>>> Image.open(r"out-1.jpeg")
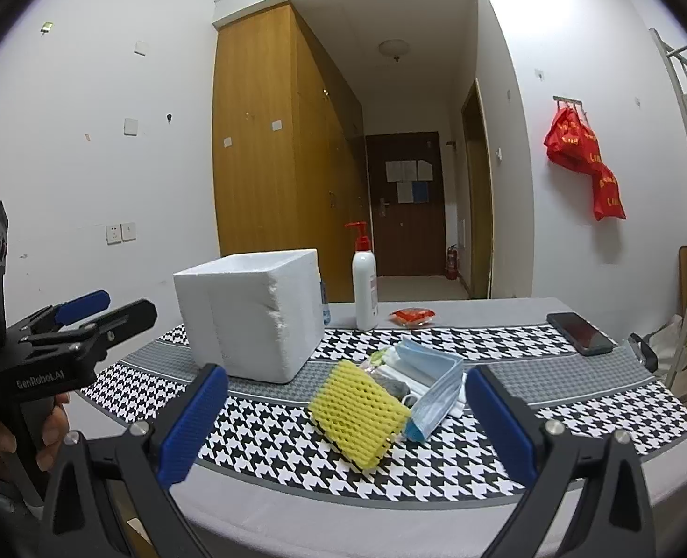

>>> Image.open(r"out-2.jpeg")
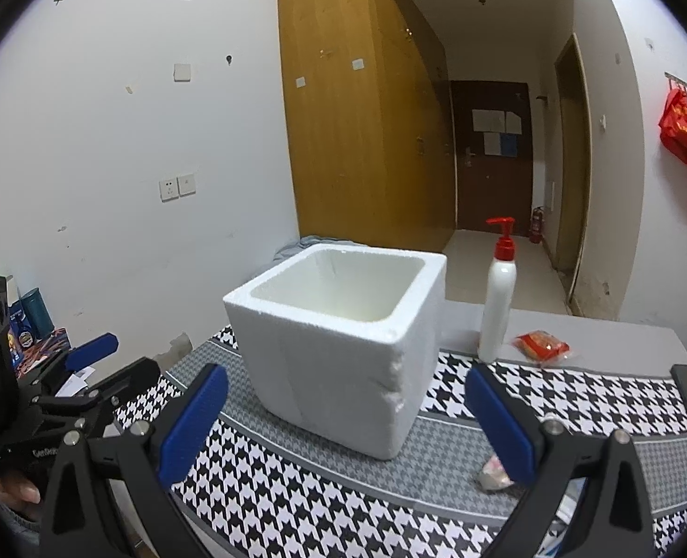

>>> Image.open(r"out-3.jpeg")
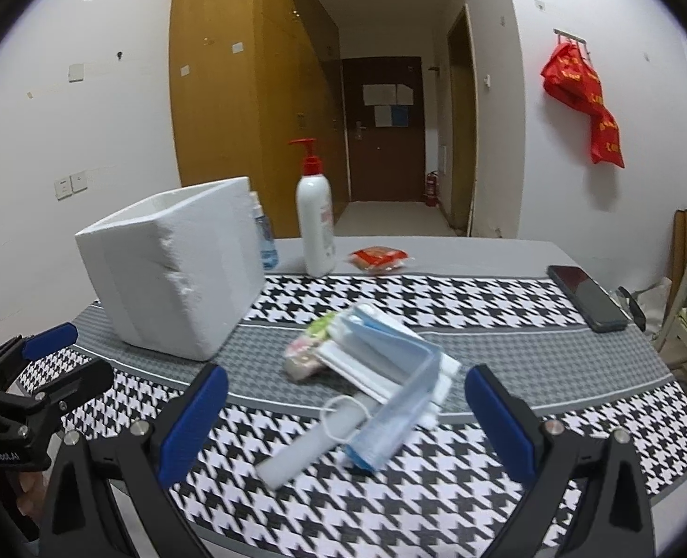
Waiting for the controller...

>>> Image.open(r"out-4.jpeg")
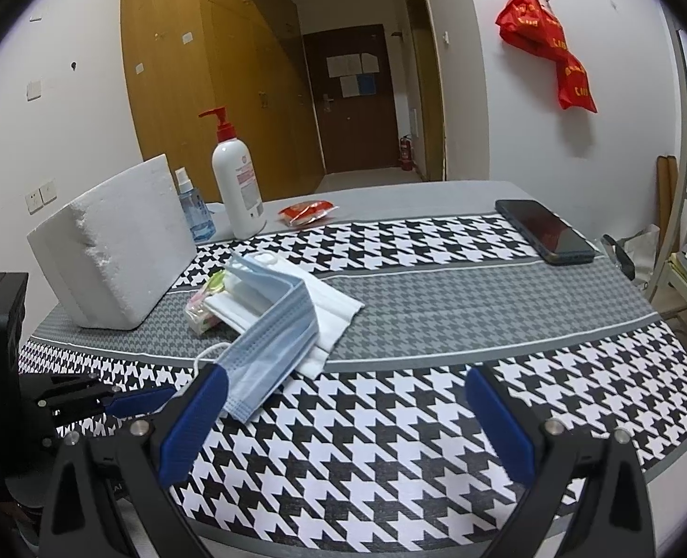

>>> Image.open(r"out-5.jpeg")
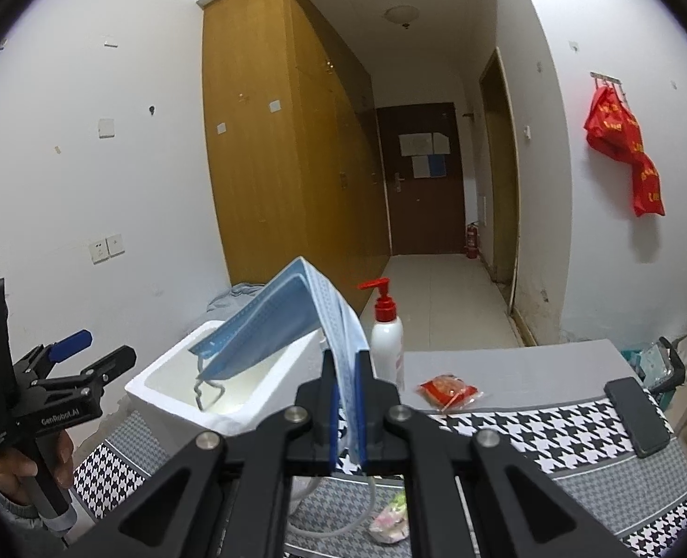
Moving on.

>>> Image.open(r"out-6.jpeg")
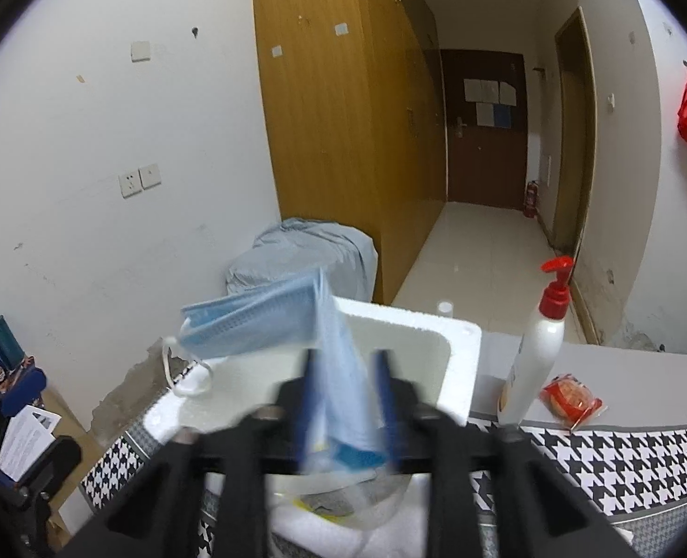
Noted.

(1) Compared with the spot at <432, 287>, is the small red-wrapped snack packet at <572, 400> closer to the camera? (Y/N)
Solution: Y.
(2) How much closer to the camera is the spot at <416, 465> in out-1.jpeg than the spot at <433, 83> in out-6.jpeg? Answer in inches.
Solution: 80.1 inches.
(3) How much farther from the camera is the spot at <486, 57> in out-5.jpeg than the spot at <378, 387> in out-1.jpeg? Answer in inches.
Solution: 53.6 inches.
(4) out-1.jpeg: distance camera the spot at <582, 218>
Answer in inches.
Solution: 42.1 inches.
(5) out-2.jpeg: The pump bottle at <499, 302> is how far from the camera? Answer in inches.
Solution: 12.6 inches.
